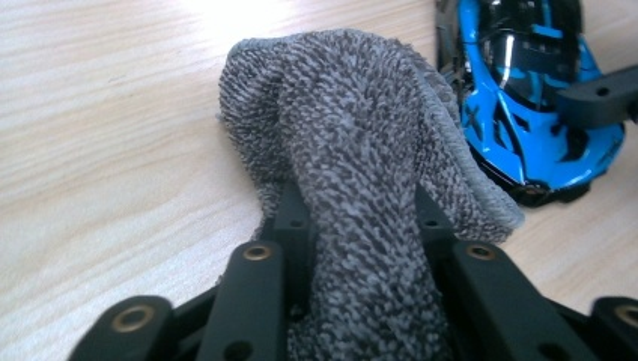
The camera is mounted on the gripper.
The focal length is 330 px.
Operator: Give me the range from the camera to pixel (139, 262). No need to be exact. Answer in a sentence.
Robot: It's about 105 millimetres away.
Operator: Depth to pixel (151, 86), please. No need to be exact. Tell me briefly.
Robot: Estimated at 136 millimetres.
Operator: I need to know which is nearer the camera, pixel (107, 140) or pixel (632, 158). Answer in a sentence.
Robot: Pixel (107, 140) is closer to the camera.
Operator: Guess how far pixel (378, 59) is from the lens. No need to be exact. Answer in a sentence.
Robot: Its depth is about 86 millimetres.
